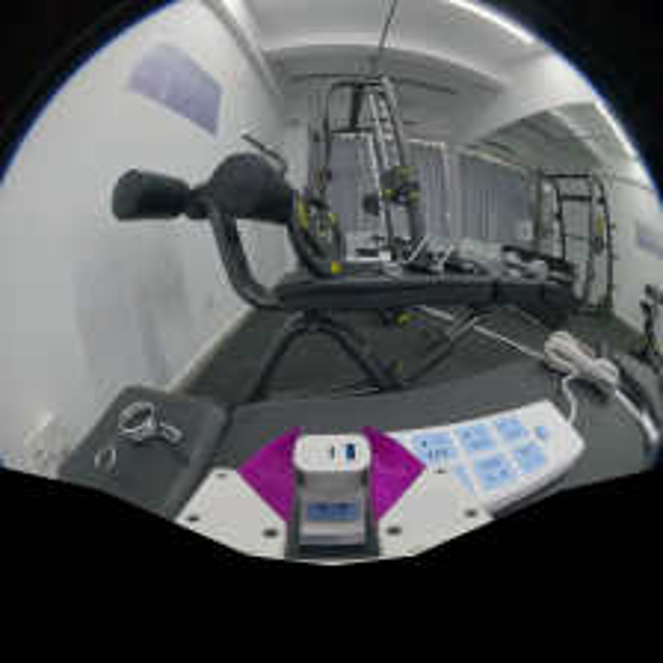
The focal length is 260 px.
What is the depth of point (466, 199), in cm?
373.5
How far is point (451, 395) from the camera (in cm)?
29.8
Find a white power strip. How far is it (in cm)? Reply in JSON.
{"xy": [501, 460], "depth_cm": 16.5}
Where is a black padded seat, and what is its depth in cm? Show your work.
Position in the image: (356, 288)
Opposite edges: (383, 273), (383, 306)
Span in the image = 306 - 273 = 33 px
True span: about 8.5 cm
Depth = focal length * true span / span in the image = 260 * 8.5 / 33 = 67.0 cm
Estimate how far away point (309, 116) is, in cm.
279.4
